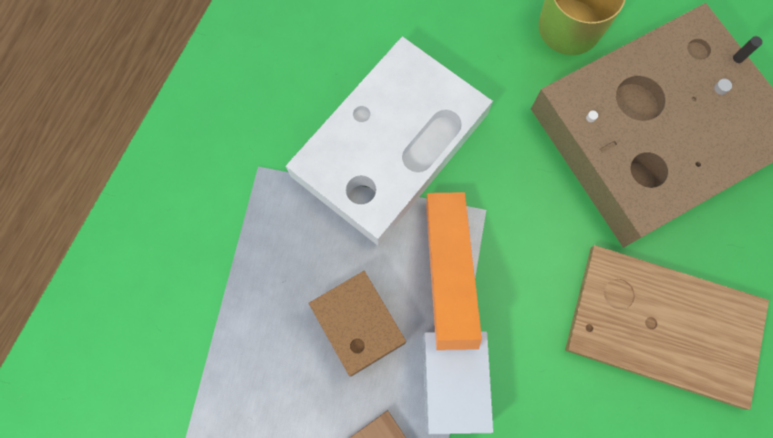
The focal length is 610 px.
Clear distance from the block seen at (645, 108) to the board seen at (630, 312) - 1 centimeter
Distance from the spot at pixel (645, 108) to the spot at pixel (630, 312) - 23 centimeters
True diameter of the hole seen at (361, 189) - 3 centimeters
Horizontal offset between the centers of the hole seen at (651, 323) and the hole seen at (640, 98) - 24 centimeters
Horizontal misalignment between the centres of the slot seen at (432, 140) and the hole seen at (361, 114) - 8 centimeters
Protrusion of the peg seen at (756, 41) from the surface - 3 centimeters
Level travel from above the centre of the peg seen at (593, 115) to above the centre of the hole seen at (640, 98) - 6 centimeters
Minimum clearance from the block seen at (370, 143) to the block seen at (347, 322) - 4 centimeters
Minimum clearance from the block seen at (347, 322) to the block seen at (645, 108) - 26 centimeters
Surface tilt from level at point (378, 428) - 0°
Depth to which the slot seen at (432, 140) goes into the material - 2 centimeters
